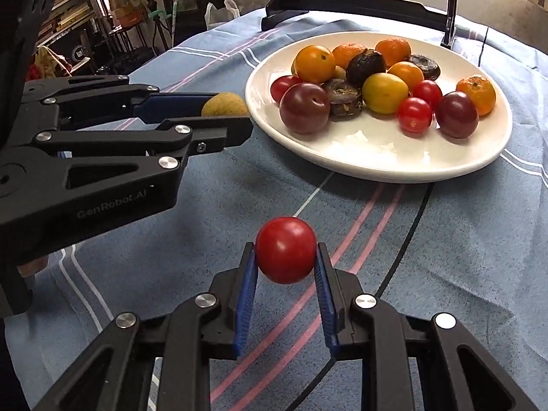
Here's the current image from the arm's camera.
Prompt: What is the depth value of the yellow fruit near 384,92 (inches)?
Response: Approx. 8 inches

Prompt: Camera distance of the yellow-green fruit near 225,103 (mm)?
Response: Approx. 144 millimetres

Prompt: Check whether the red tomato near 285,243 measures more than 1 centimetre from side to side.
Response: Yes

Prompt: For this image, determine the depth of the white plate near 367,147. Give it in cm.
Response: Approx. 20 centimetres

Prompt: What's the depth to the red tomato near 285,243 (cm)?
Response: Approx. 11 centimetres

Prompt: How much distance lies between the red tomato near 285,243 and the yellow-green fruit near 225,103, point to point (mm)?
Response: Approx. 85 millimetres

